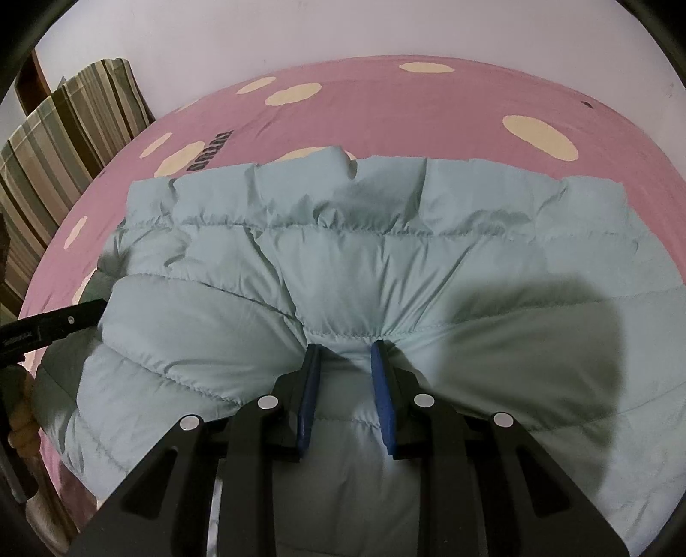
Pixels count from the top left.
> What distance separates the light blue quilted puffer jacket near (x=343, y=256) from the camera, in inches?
About 5.2 in from the camera.
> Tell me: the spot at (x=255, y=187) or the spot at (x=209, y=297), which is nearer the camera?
The closer one is the spot at (x=209, y=297).
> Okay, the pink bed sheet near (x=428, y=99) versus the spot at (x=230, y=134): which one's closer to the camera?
The pink bed sheet near (x=428, y=99) is closer to the camera.
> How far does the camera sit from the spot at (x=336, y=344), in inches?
4.8 in.
